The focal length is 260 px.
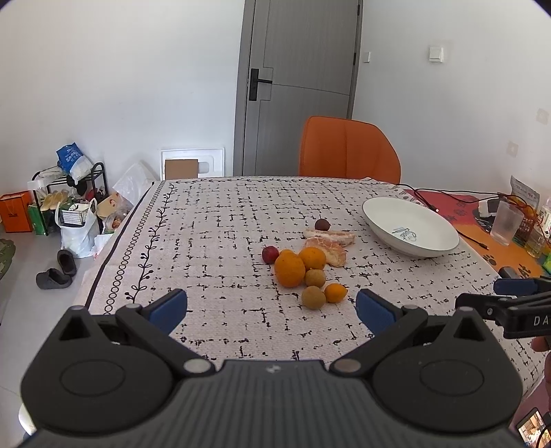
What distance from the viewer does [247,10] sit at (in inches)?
49.87

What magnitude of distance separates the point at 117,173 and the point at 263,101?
3.962 ft

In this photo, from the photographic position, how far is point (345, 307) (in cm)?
29.4

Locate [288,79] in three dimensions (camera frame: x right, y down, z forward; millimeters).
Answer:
(108, -1067, 1601)

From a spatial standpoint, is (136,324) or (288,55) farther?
(288,55)

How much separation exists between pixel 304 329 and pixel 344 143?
89.1 centimetres

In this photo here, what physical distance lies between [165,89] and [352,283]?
1751mm

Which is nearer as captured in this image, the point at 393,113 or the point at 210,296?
the point at 210,296

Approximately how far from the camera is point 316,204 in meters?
0.541

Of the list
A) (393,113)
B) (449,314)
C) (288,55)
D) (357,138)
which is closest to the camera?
(449,314)

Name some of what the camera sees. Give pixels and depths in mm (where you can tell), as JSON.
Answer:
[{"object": "small red fruit", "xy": [270, 254]}, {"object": "cream tablecloth", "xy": [214, 241], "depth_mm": 387}, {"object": "small orange citrus", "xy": [335, 292], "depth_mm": 294}]

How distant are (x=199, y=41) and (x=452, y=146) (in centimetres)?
165.3

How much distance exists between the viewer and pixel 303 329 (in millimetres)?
262

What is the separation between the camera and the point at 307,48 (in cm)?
149.7

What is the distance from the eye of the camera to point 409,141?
124.4 cm

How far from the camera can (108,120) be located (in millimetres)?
1449

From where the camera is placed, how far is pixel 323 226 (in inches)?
17.24

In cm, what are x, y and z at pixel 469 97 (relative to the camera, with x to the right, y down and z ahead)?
(87.0, -58.8, 77.0)
